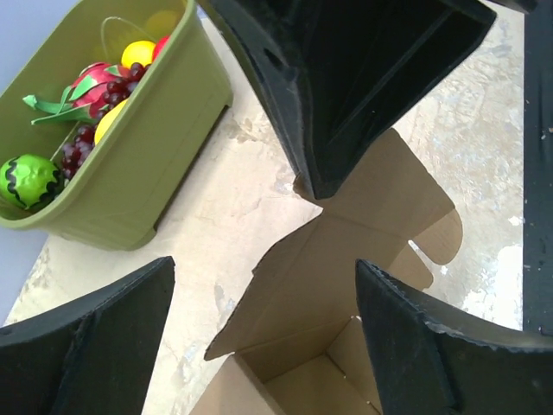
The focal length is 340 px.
**Do we move right or left to line up with the plain brown cardboard paper box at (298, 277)? Reply in plain English.**
Going by the photo, right.

**How far do I need to slide sideways to line up with the bin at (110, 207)? (in mm) Reply in plain English.**
It comes to 202 mm left.

**Robot, how far forward along the tool axis is the plain brown cardboard paper box from your fingertips? (in mm) Reply in plain English.**
Roughly 14 mm.

**Estimate the camera's range to the bin. (in mm) Reply in plain English.**
Estimated at 412 mm.

